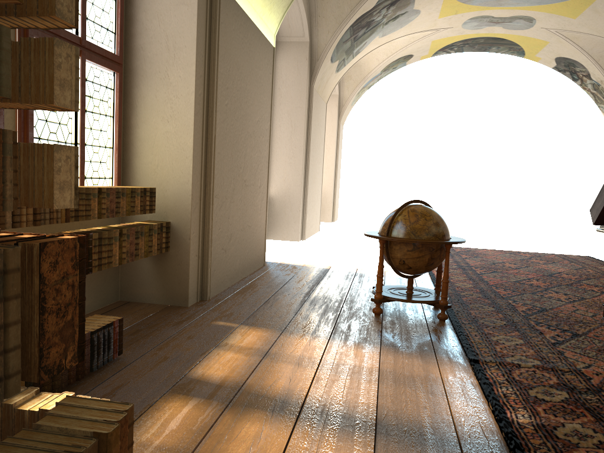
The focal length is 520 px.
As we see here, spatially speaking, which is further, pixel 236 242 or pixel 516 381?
pixel 236 242

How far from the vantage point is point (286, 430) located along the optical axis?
3.34 m

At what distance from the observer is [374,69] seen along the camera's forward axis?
809 inches

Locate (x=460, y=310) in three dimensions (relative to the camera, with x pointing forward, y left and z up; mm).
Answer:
(6856, -2084, -965)

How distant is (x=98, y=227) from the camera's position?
16.9ft

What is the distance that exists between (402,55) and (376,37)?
4591 mm

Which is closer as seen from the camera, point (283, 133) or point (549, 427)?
point (549, 427)

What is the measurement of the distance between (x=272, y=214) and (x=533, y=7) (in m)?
10.7

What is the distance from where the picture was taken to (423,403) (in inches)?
153

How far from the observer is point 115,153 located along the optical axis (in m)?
6.12

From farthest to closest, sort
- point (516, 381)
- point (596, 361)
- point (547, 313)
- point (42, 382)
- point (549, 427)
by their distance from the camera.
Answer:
1. point (547, 313)
2. point (596, 361)
3. point (516, 381)
4. point (549, 427)
5. point (42, 382)

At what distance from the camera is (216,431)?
3275mm

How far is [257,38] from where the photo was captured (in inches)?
327

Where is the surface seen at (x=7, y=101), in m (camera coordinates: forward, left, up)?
(2.13, 1.20, 0.55)

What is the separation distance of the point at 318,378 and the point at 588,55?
761 inches

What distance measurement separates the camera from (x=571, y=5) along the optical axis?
15.7 meters

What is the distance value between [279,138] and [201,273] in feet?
25.8

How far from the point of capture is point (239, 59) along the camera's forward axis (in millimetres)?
7420

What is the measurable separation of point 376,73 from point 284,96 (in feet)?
28.3

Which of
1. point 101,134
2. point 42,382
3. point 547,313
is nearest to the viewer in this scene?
point 42,382

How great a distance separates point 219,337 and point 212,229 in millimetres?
1922

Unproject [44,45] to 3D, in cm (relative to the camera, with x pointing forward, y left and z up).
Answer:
(208, 102, 76)
